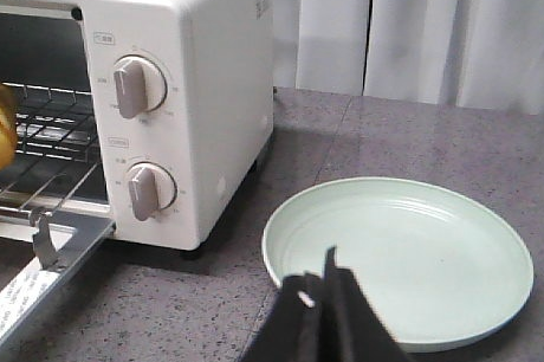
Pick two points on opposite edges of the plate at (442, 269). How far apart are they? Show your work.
Actual span ≈ 19.2 cm
Opposite edges: (289, 199), (515, 314)
Span in the image = √((515 − 289)² + (314 − 199)²) = 254 px
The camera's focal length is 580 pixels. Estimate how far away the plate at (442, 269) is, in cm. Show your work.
Distance = focal length × actual span ÷ span in the image = 580 × 19.2 ÷ 254 = 43.8 cm
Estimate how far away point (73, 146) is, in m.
0.544
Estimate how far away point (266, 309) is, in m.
0.405
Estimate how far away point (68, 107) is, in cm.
59.1
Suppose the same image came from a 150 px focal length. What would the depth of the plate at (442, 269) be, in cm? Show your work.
Distance = focal length × actual span ÷ span in the image = 150 × 19.2 ÷ 254 = 11.3 cm
